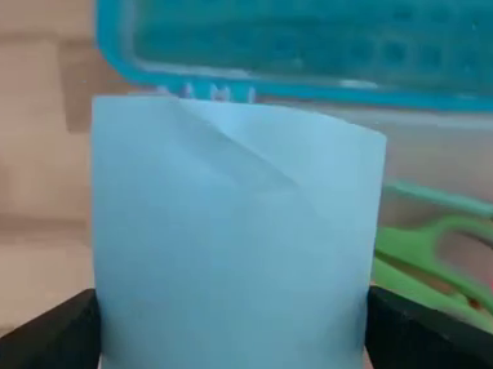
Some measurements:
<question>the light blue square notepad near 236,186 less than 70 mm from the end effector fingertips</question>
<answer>yes</answer>
